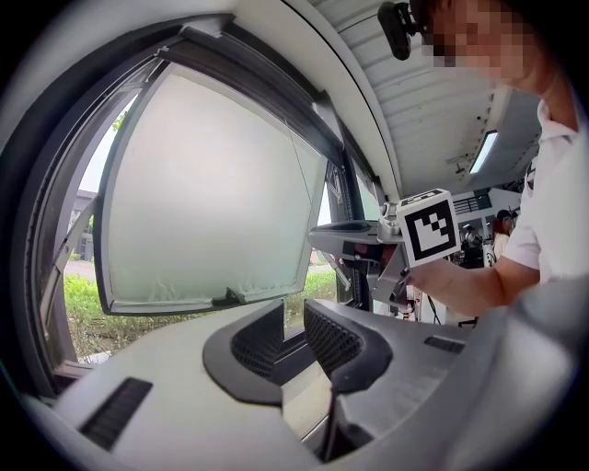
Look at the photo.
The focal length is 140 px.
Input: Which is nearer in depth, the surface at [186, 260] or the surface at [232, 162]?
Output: I'd say the surface at [186, 260].
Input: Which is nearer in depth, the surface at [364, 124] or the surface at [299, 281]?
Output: I'd say the surface at [299, 281].
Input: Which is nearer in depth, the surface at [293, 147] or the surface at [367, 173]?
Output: I'd say the surface at [293, 147].
